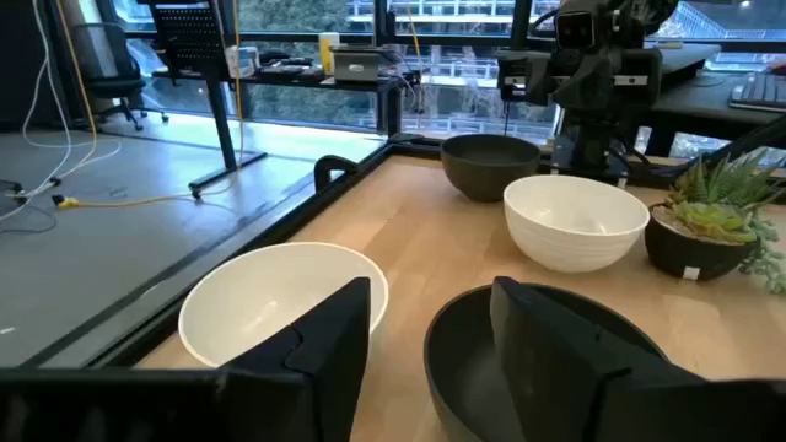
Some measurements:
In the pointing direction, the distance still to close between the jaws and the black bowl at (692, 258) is 28 centimeters.
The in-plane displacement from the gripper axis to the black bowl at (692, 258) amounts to 30 centimeters right and 12 centimeters down.
